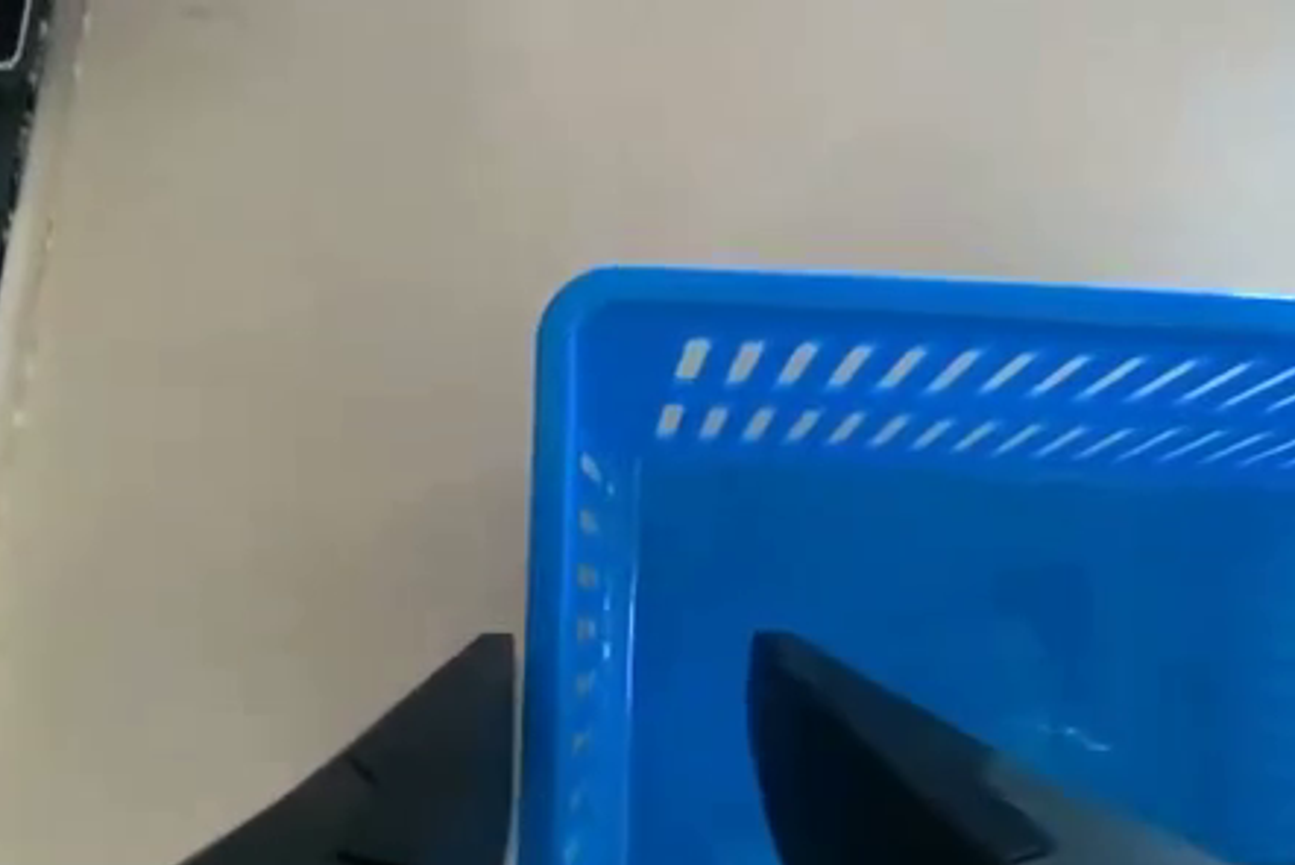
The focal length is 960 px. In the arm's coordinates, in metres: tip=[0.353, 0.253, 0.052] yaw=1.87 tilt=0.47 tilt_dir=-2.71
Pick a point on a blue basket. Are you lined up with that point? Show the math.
Blue basket: pixel (1114, 508)
Where the gripper would land: (651, 673)
Error right in the image ≈ 0.078 m
Error up in the image ≈ 0.027 m
Image right, in the arm's axes = (cos(yaw), sin(yaw)) = (cos(1.87), sin(1.87)) = (-0.295, 0.956)
Image up, in the arm's axes = (-sin(yaw), cos(yaw)) = (-0.956, -0.295)
Move = error right × image right + error up × image up = 0.078 × (-0.295, 0.956) + 0.027 × (-0.956, -0.295) = (-0.049, 0.067) m
Goal = tip + move = (0.353, 0.253) + (-0.049, 0.067) = (0.304, 0.320) m
Length of the move = √((-0.049)² + 0.067²) = 0.083 m
Lined up (within 0.02 m)? 0.083 ≥ 0.02, so no
